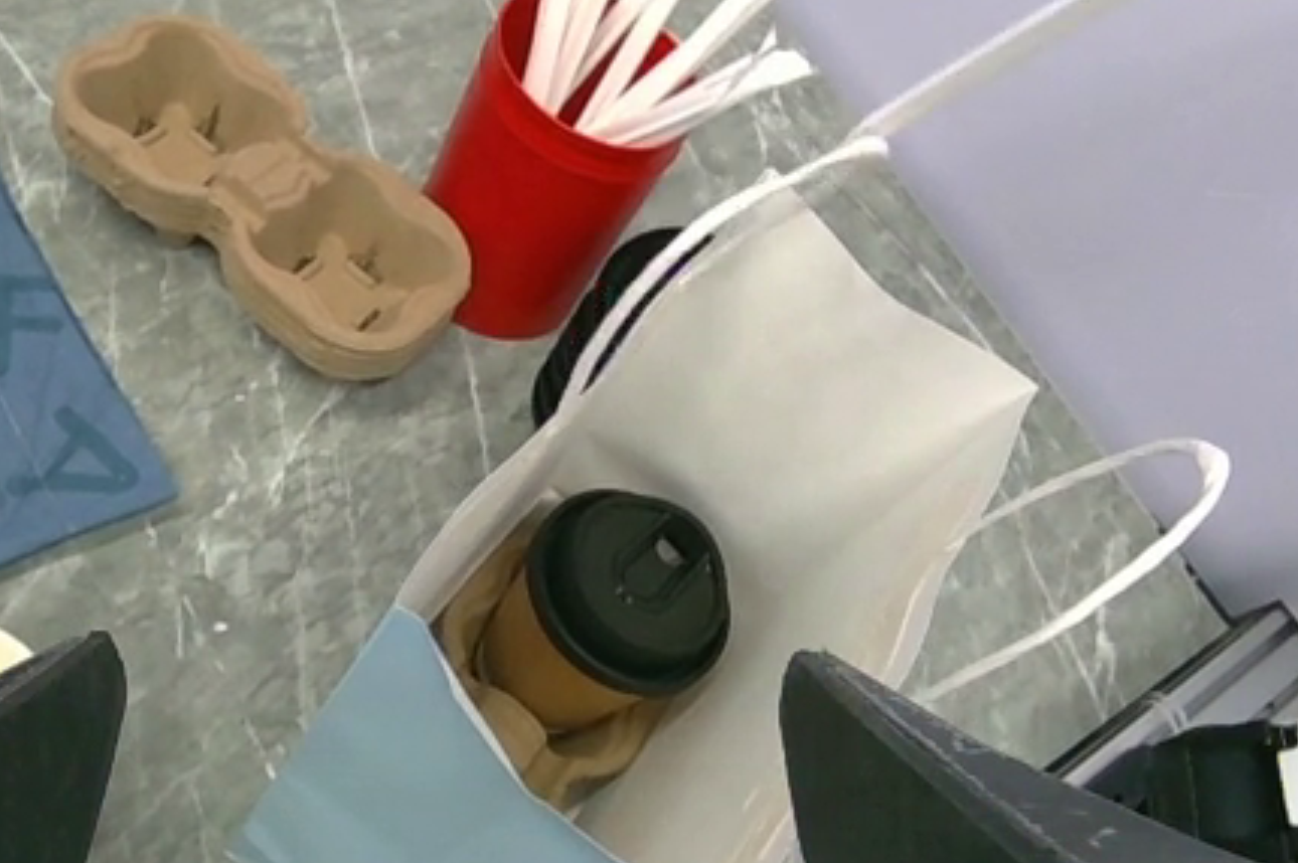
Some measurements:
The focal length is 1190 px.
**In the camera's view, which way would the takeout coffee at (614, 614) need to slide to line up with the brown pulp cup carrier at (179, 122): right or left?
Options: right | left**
left

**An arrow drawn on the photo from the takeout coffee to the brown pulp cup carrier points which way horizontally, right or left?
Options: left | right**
left

